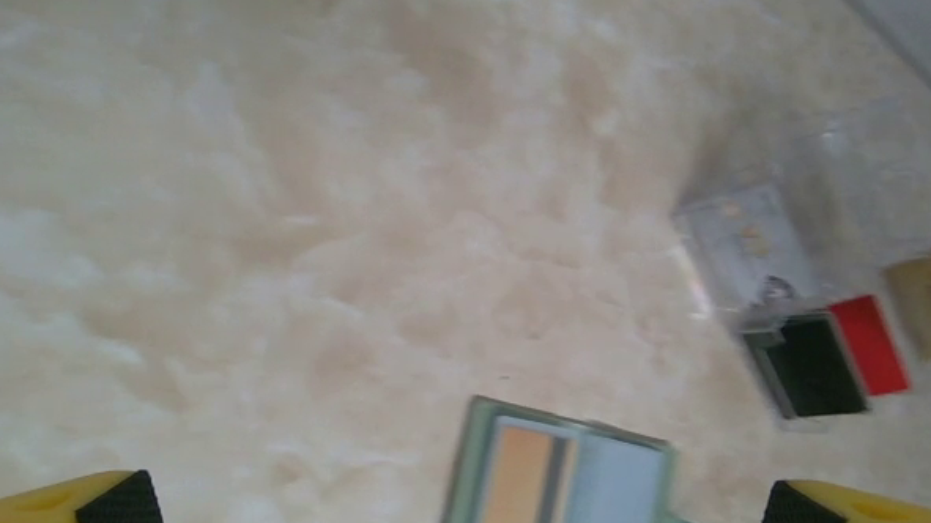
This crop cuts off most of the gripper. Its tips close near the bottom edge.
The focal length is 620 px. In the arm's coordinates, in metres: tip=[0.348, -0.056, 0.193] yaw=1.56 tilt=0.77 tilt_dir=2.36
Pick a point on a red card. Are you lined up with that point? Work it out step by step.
Red card: at (873, 344)
Going straight down, the gripper lands at: (204, 390)
Offset right in the picture ≈ 0.403 m
Offset up in the picture ≈ 0.014 m
Picture right, in the arm's axes = (cos(yaw), sin(yaw)) = (cos(1.56), sin(1.56)) = (0.011, 1.000)
Picture up, in the arm's axes = (-sin(yaw), cos(yaw)) = (-1.000, 0.011)
Move = offset right × picture right + offset up × picture up = 0.403 × (0.011, 1.000) + 0.014 × (-1.000, 0.011) = (-0.010, 0.403) m
Goal = tip + move = (0.348, -0.056) + (-0.010, 0.403) = (0.338, 0.347) m
Distance to move = √((-0.010)² + 0.403²) = 0.403 m
Lined up (within 0.02 m)? 0.403 ≥ 0.02, so no
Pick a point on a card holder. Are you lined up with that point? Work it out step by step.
Card holder: at (561, 512)
Going straight down, the gripper lands at: (204, 390)
Offset right in the picture ≈ 0.182 m
Offset up in the picture ≈ -0.074 m
Picture right, in the arm's axes = (cos(yaw), sin(yaw)) = (cos(1.56), sin(1.56)) = (0.011, 1.000)
Picture up, in the arm's axes = (-sin(yaw), cos(yaw)) = (-1.000, 0.011)
Move = offset right × picture right + offset up × picture up = 0.182 × (0.011, 1.000) + (-0.074) × (-1.000, 0.011) = (0.076, 0.181) m
Goal = tip + move = (0.348, -0.056) + (0.076, 0.181) = (0.424, 0.125) m
Distance to move = √(0.076² + 0.181²) = 0.196 m
Lined up (within 0.02 m)? 0.196 ≥ 0.02, so no
